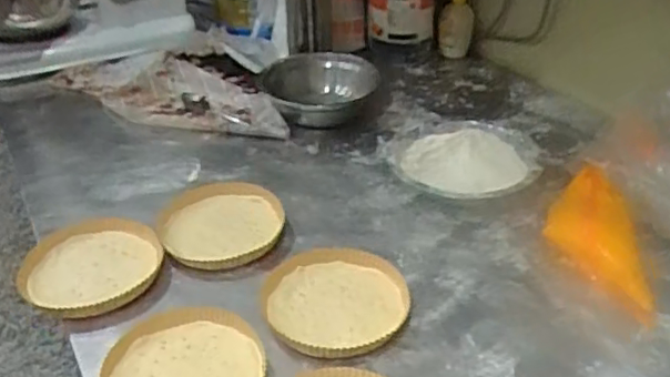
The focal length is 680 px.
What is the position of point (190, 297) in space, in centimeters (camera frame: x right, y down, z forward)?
(-15.9, 12.0, 74.9)

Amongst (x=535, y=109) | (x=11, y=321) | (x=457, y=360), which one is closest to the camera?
(x=457, y=360)

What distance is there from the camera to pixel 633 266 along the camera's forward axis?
2.474ft

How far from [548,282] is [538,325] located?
6.8cm

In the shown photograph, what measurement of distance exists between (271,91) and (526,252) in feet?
1.558

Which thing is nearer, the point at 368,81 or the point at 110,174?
the point at 110,174

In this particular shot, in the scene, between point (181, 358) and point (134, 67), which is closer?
point (181, 358)

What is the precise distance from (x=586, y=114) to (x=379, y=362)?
56.4cm

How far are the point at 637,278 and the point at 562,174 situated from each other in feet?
0.765

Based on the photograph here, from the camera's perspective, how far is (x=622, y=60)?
3.928 ft

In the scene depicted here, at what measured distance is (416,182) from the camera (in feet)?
2.855

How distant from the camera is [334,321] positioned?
0.699 m

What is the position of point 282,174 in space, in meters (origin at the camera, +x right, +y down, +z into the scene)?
(-0.074, -0.019, 0.951)

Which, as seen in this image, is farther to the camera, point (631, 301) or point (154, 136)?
point (154, 136)

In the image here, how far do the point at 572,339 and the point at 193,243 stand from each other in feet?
1.505

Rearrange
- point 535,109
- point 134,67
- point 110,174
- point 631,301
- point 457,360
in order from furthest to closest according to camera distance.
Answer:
point 134,67 → point 535,109 → point 110,174 → point 631,301 → point 457,360

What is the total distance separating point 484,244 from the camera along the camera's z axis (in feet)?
2.640

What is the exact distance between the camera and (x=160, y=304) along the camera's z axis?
724mm

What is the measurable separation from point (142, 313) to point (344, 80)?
558mm

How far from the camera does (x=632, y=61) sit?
120.7 centimetres

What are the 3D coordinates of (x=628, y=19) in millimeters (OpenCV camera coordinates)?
(497, -287, 1155)

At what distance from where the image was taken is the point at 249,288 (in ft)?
2.460

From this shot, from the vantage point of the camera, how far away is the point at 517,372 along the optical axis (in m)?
0.641
